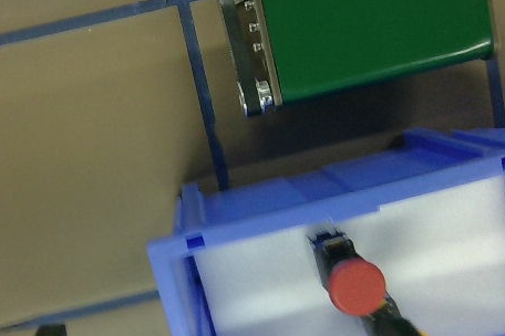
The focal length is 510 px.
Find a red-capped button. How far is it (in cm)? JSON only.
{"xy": [356, 281], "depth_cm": 34.1}
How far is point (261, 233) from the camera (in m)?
0.300
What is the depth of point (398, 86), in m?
0.422
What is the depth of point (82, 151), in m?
0.430
